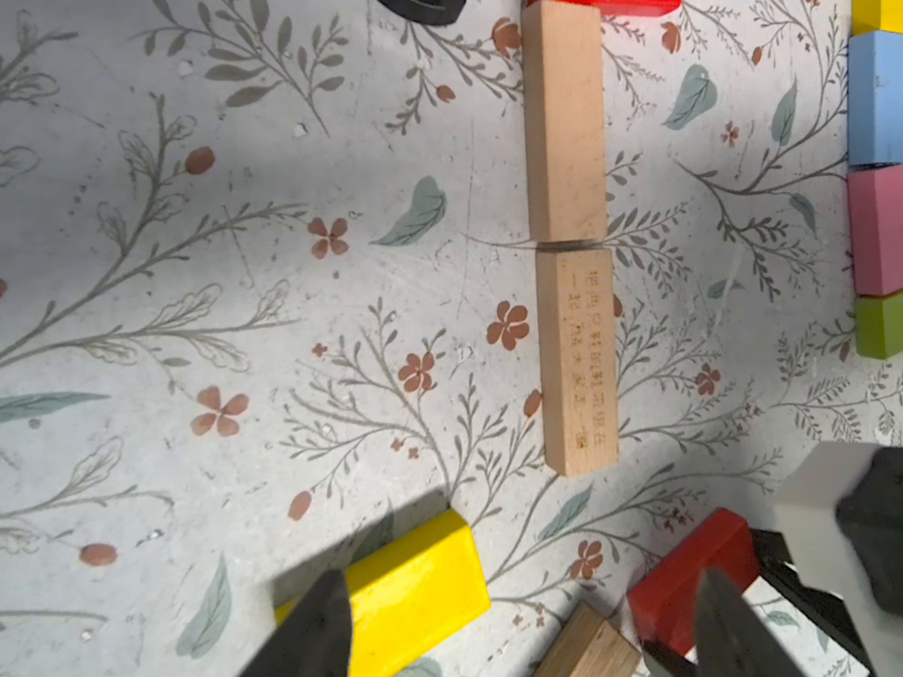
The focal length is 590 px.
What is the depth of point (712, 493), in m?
0.264
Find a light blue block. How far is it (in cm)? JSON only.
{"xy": [874, 50], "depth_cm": 28.8}
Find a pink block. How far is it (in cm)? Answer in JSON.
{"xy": [880, 232], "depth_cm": 29.5}
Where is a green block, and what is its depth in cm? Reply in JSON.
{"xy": [898, 320], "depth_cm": 30.8}
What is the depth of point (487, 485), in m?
0.206
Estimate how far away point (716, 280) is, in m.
0.259
